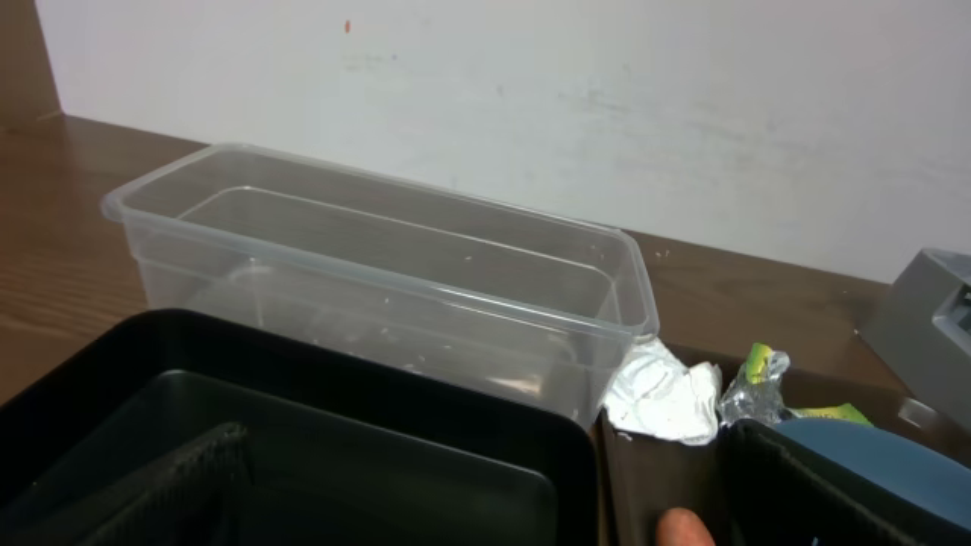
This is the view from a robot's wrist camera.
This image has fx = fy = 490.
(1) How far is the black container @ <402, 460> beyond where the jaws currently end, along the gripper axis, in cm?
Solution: About 13.1 centimeters.
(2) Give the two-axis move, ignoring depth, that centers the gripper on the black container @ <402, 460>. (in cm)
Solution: Left by 4.8 centimeters and down by 14.4 centimeters.
